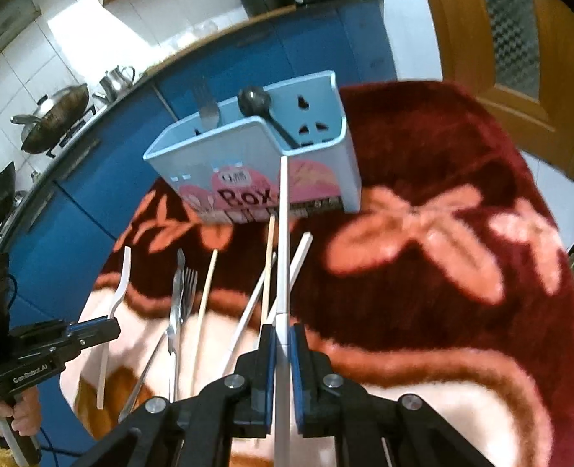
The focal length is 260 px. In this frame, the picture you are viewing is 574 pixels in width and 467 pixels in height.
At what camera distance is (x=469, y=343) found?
0.117 metres

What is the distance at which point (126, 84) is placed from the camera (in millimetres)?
781

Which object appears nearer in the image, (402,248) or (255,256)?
(402,248)

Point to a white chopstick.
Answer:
(284, 235)

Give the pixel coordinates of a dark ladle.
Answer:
(257, 101)

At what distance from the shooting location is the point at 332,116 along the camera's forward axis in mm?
212

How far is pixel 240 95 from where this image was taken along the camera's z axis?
0.675 ft

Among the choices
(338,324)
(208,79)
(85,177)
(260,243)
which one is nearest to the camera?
(338,324)

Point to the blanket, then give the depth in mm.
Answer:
(447, 311), 136 mm

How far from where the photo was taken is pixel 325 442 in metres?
0.113

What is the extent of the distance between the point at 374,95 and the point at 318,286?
0.346 meters

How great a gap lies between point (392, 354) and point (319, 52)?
1.100m

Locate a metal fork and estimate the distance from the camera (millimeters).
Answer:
(208,109), 228 millimeters

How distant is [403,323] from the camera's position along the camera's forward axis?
143 millimetres

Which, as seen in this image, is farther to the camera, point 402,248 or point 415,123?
point 415,123

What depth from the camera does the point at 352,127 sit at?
314 millimetres

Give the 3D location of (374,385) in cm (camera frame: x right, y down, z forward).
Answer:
(5.2, 8.7, 12.5)

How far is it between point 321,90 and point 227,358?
0.739ft

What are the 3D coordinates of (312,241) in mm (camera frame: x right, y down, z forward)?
(21, 7, 214)

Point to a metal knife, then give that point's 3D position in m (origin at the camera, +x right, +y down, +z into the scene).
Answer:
(174, 311), at (-0.107, 0.071, 0.218)

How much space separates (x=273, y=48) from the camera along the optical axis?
74.4 centimetres

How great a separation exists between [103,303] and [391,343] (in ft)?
1.154
